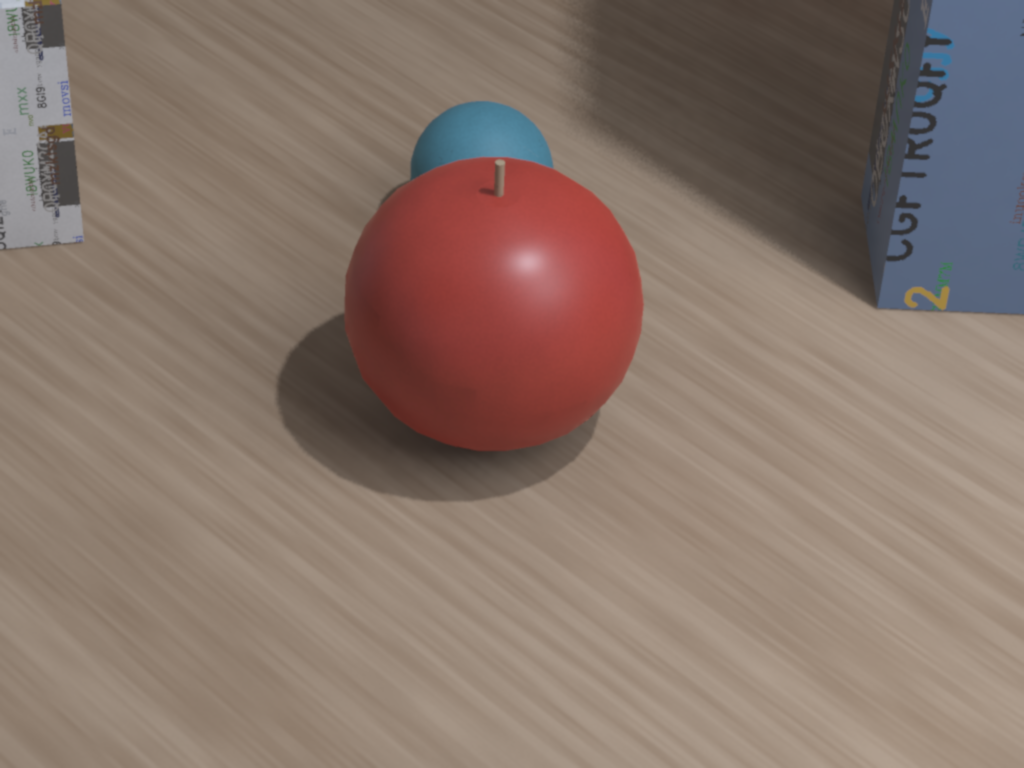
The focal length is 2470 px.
farther of the surface at column 69, row 107 and the surface at column 556, row 14 - The surface at column 556, row 14
measured distance the surface at column 314, row 593 to the surface at column 398, row 418 - 6 cm
the surface at column 314, row 593 z-depth - 63 cm
viewer distance to the surface at column 267, row 121 - 79 cm
viewer distance to the surface at column 497, row 120 - 72 cm
lens-to-surface at column 941, row 107 distance - 68 cm
depth of the surface at column 398, row 418 - 66 cm
